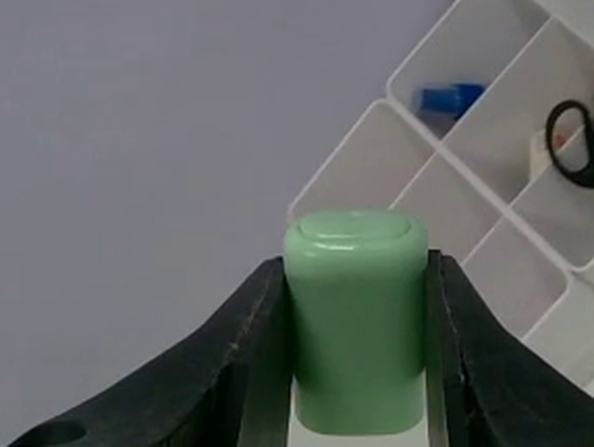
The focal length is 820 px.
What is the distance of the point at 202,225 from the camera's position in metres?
0.633

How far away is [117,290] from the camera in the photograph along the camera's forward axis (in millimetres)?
617

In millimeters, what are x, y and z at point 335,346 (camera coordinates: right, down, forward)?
(6, 19, 132)

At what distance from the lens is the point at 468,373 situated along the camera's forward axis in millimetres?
90

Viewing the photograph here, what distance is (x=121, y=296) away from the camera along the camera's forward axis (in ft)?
2.037

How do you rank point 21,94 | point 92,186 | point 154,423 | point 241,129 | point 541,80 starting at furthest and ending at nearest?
point 241,129 > point 92,186 > point 21,94 > point 541,80 > point 154,423

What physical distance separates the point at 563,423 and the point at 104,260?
1.820 feet

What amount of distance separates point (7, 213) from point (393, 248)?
483 millimetres

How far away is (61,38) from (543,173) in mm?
325

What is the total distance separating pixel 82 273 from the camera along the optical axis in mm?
601

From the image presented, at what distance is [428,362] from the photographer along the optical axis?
12.8cm

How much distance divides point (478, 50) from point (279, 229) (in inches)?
9.82

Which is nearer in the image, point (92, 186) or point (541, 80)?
point (541, 80)

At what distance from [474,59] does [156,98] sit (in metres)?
0.232

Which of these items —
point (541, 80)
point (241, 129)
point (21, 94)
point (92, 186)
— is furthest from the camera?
point (241, 129)

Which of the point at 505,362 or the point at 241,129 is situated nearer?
the point at 505,362

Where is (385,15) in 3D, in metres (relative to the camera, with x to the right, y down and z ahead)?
(0.071, -0.168, 0.651)

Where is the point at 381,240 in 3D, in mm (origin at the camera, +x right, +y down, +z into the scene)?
(13, 3, 128)

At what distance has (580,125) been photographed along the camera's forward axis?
405mm

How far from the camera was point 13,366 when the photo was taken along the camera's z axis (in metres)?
0.599

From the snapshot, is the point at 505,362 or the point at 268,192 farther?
the point at 268,192

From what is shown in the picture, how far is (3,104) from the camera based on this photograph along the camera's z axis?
543 mm
